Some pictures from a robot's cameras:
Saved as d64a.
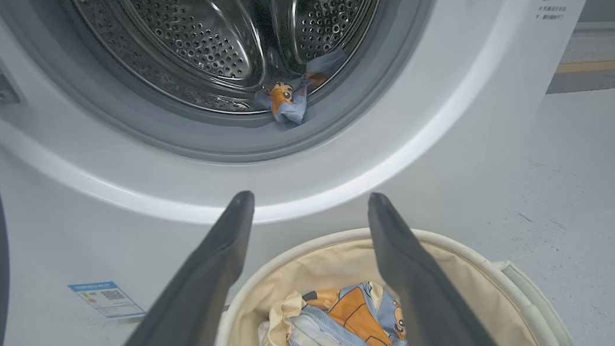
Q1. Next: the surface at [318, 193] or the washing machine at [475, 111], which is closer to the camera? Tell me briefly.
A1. the washing machine at [475, 111]

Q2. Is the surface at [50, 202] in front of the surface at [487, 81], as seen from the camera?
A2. No

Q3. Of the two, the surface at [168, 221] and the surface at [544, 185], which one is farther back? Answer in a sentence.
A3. I think the surface at [544, 185].

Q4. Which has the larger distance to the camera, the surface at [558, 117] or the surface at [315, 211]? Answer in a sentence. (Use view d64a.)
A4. The surface at [558, 117] is the more distant one.

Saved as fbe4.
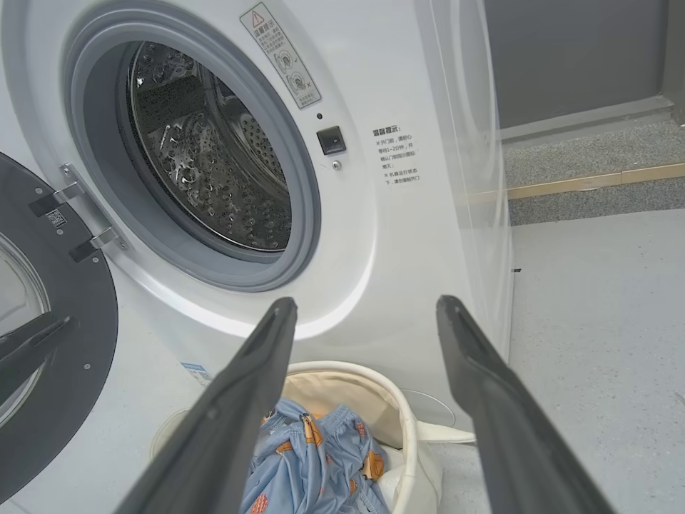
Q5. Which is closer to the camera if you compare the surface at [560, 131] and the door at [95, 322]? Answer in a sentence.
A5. It looks like the door at [95, 322] is nearer.

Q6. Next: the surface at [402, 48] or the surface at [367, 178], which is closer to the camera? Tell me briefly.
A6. The surface at [402, 48], it seems.

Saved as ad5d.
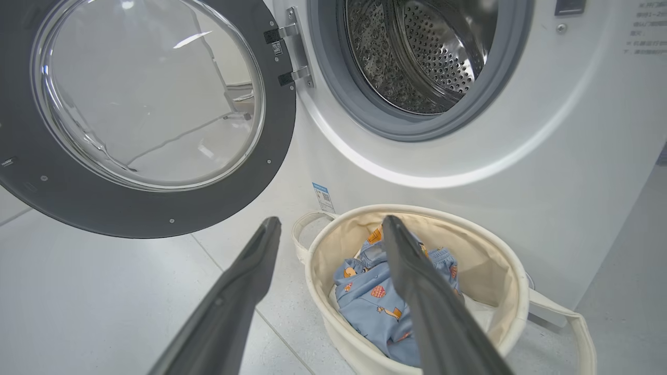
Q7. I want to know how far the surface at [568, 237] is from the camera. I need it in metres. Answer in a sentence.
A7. The depth is 0.311 m.

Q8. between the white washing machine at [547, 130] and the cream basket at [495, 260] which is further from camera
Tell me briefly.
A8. The cream basket, by depth.

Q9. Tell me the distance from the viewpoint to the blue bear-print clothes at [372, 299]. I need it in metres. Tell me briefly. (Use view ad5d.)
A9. 0.324 m.

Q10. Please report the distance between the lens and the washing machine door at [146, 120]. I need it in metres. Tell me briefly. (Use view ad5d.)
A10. Roughly 0.383 m from the viewpoint.

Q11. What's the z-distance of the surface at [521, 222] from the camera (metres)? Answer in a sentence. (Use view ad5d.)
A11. It's about 0.349 m away.

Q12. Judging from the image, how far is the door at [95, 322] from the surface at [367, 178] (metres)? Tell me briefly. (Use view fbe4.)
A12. 0.450 m or so.

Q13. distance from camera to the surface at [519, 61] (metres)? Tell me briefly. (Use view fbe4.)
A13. Roughly 0.944 m.

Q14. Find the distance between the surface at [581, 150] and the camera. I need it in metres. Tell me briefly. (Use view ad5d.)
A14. Estimated at 0.255 m.

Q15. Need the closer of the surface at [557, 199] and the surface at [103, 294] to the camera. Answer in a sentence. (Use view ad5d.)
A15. I'd say the surface at [557, 199].

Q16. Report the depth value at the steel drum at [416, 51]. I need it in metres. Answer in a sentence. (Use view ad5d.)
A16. I'd say 0.684 m.

